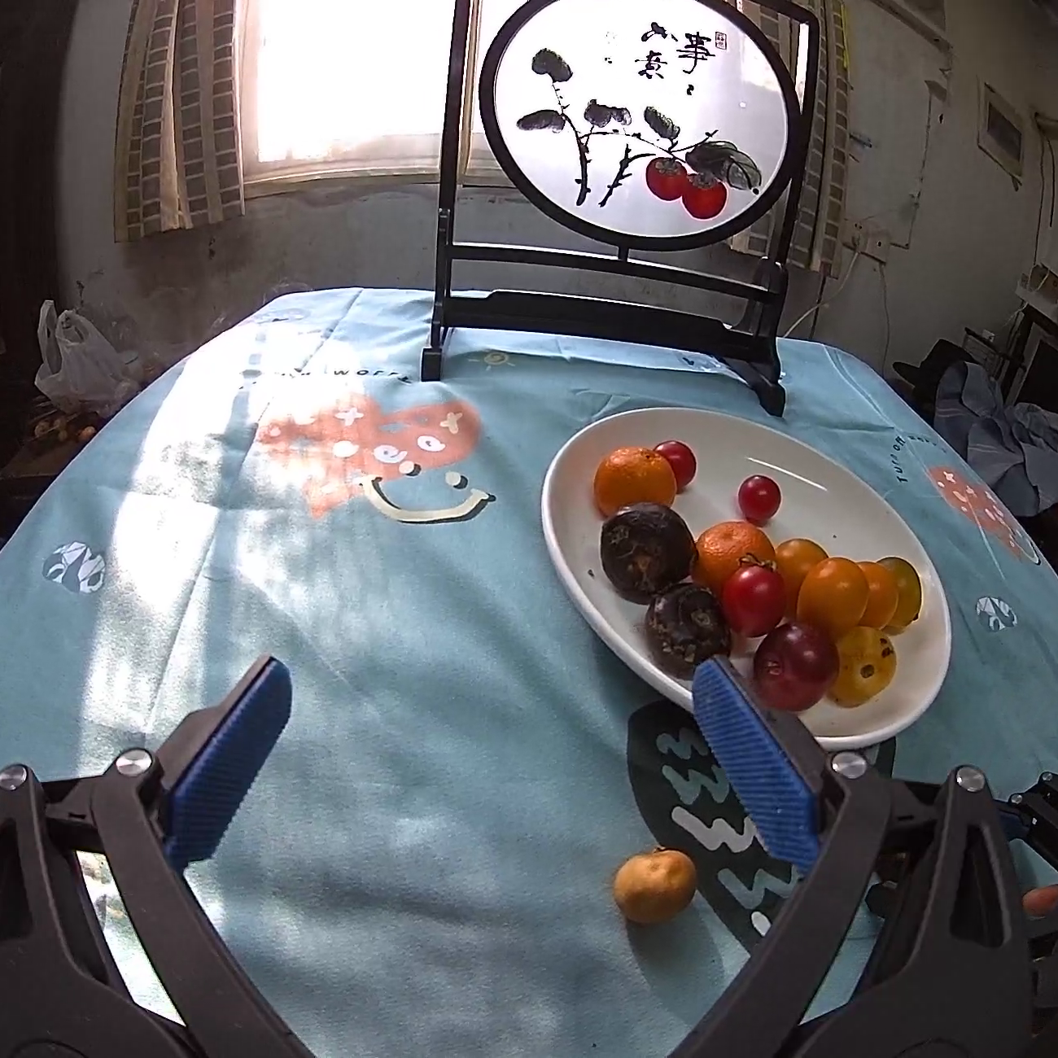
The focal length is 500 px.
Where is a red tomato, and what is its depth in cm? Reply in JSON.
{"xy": [758, 494], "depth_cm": 27.8}
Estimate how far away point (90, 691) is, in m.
0.165
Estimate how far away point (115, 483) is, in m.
0.261
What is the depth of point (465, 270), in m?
1.002
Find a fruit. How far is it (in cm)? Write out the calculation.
Pixel: (645, 545)
Opposite edges: (604, 573), (685, 524)
Apparent span = √((685 − 604)² + (573 − 524)²) = 95 px
Real span ≈ 4.4 cm
Depth = focal length × real span ÷ apparent span = 500 × 4.4 ÷ 95 = 23.2 cm
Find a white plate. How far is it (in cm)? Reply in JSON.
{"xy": [831, 509], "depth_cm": 29.6}
